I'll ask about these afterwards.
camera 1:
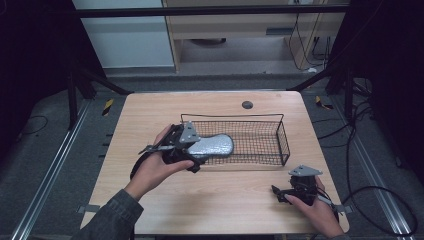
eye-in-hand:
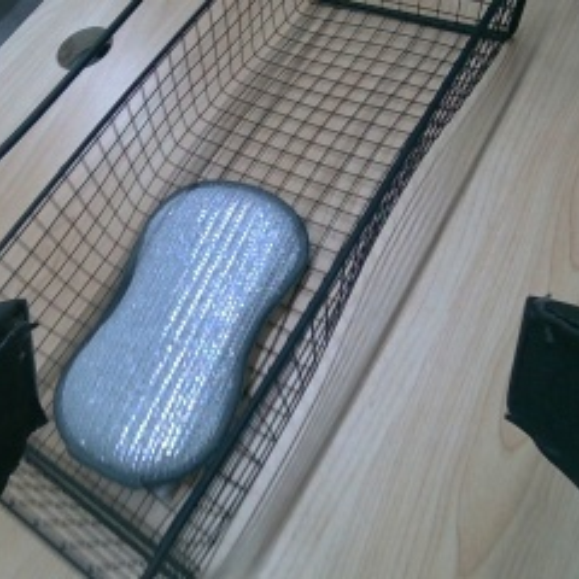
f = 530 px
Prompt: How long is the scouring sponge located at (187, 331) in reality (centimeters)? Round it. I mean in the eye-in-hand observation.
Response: It's about 17 cm long.

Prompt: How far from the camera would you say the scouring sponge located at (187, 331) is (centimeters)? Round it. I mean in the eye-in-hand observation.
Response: That's 27 cm.

